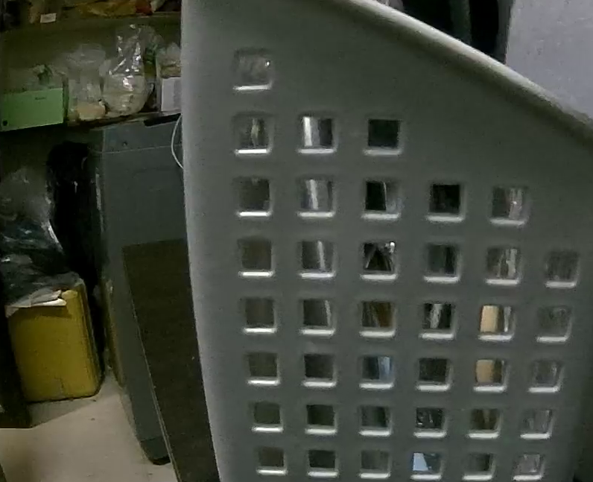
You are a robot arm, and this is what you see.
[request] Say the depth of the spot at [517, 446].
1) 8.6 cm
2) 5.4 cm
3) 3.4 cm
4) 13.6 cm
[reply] 1)
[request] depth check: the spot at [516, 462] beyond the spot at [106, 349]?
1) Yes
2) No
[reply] 2)
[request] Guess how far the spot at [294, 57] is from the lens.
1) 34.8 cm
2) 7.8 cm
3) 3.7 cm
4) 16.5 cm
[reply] 2)
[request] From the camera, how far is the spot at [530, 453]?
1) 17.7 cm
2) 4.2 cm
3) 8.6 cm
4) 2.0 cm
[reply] 3)
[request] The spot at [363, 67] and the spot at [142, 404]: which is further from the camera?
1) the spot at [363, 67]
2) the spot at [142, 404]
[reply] 2)
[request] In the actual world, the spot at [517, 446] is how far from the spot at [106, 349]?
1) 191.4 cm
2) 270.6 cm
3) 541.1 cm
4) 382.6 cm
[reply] 1)
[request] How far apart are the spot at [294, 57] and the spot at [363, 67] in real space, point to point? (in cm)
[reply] 1.0 cm
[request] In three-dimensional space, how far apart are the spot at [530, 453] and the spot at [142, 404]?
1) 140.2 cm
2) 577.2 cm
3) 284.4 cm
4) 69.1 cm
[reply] 1)
